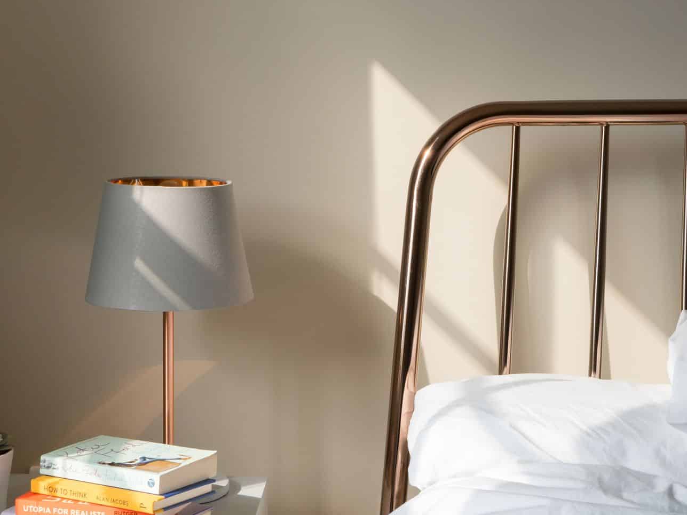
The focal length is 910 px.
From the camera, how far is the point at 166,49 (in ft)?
5.47

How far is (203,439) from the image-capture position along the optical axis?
173 cm

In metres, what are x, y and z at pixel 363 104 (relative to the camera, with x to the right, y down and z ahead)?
(0.04, -0.28, 1.67)

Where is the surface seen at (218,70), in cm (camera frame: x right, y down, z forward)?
(-23, -34, 167)

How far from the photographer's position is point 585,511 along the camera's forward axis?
1011 mm

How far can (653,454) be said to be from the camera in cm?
121

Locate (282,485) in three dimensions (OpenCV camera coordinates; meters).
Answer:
(-0.12, 0.44, 1.73)

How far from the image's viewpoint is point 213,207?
1406 millimetres

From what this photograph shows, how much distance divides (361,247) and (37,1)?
0.72 m

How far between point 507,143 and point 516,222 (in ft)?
0.48

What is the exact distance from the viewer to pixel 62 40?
65.6 inches

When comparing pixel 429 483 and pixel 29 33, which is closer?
pixel 429 483

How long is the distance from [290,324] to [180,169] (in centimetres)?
35

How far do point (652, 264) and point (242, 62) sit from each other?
84 cm

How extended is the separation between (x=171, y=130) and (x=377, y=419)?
2.17ft

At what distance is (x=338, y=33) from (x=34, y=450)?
3.15 ft

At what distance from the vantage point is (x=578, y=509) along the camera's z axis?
1.01 metres

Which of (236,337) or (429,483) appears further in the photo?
(236,337)

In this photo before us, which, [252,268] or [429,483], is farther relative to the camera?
[252,268]

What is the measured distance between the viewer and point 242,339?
67.5 inches

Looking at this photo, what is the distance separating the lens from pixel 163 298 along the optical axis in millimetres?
1373
